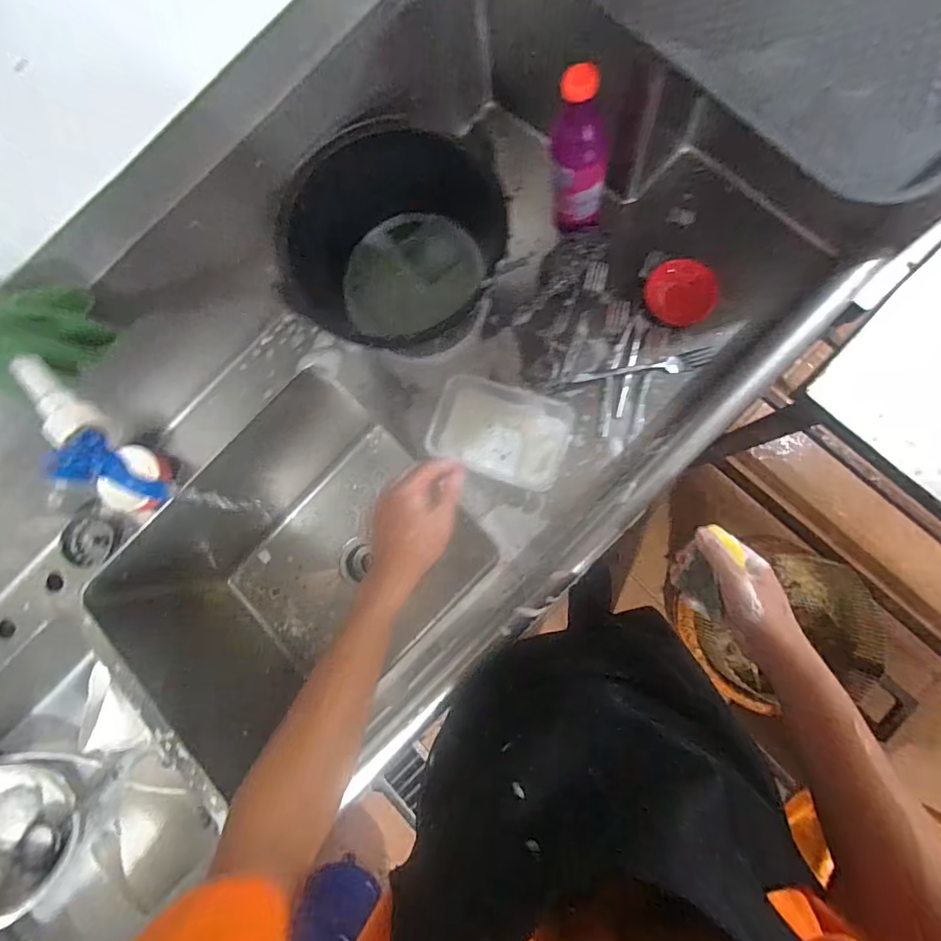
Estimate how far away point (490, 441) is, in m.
0.610
